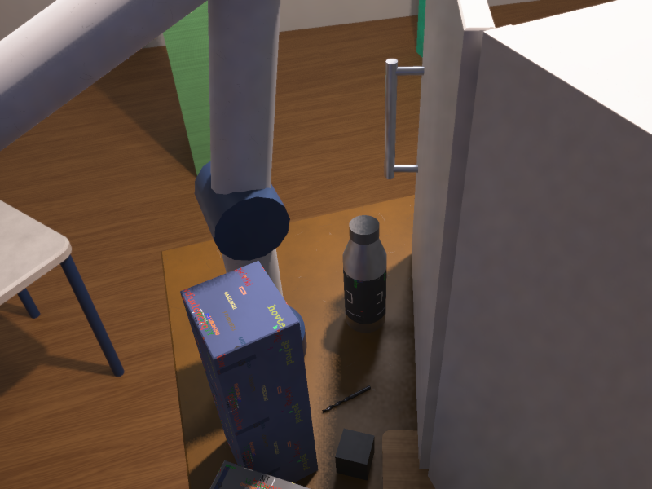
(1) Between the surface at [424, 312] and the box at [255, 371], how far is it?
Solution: 6.3 inches
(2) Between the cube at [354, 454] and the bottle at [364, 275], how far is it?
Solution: 6.8 inches
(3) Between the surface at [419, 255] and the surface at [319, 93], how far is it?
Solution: 88.2 inches
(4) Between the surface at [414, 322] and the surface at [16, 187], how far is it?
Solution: 82.4 inches
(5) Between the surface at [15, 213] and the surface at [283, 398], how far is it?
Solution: 46.7 inches
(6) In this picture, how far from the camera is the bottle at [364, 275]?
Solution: 23.8 inches
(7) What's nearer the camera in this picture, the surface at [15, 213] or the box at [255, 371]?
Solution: the box at [255, 371]
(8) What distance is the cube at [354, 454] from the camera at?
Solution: 20.7 inches
